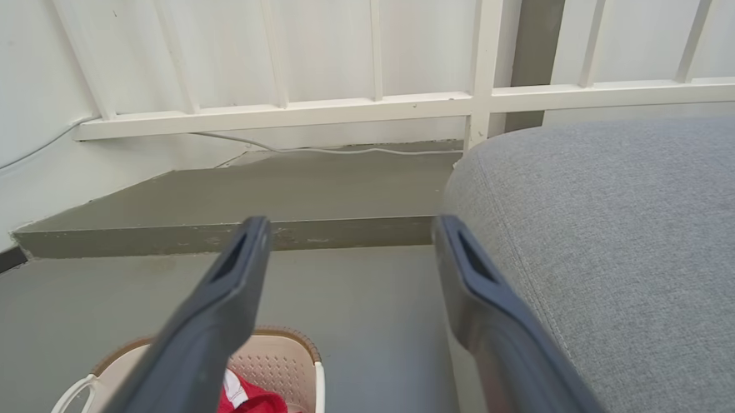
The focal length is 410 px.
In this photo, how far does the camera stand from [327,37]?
0.992 metres

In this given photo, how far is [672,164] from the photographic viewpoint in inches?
15.60

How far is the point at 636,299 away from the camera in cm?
28.7

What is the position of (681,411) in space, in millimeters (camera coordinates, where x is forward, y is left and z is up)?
(226, -166, -109)

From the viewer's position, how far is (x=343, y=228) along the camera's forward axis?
84.8 cm

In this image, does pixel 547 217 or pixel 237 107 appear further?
pixel 237 107

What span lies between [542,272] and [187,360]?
0.322 metres

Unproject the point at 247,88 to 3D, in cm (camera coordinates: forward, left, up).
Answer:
(104.6, 31.3, 30.9)

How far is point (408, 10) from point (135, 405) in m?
1.021

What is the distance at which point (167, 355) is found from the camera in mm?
66

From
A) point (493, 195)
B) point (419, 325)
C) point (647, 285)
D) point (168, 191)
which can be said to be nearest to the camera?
point (647, 285)

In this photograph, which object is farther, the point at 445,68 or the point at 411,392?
the point at 445,68

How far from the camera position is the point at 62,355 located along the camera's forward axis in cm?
66.8

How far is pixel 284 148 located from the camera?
1.116 metres

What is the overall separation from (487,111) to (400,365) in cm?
53.1

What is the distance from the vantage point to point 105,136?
0.861 m

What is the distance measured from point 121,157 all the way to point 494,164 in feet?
2.891

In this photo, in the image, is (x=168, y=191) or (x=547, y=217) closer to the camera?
(x=547, y=217)

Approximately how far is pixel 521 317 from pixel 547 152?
42.8 centimetres

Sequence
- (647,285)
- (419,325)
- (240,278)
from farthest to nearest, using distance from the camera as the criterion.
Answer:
(419,325), (647,285), (240,278)

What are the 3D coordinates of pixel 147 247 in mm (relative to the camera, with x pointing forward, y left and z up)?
(868, 482, -91)

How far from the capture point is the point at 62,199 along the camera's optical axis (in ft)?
2.911

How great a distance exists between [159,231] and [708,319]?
87.6cm
